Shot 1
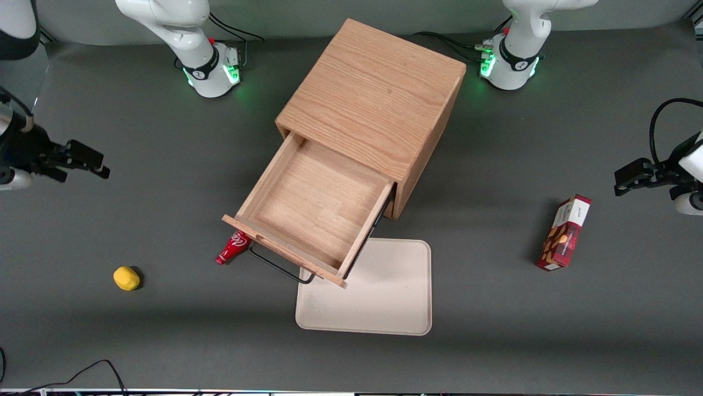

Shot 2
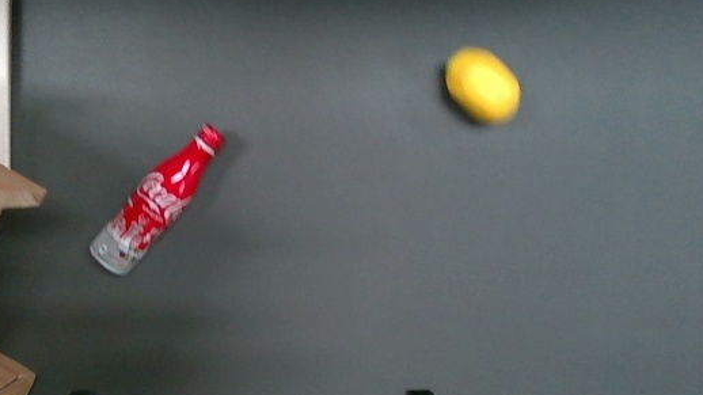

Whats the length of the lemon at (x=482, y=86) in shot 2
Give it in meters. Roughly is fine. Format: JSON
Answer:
{"answer_m": 0.09}
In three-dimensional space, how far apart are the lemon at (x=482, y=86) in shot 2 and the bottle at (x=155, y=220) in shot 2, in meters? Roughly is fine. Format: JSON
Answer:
{"answer_m": 0.37}
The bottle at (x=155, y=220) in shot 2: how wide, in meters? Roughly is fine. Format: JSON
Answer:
{"answer_m": 0.05}
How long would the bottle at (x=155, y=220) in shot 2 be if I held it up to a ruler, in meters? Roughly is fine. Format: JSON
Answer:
{"answer_m": 0.19}
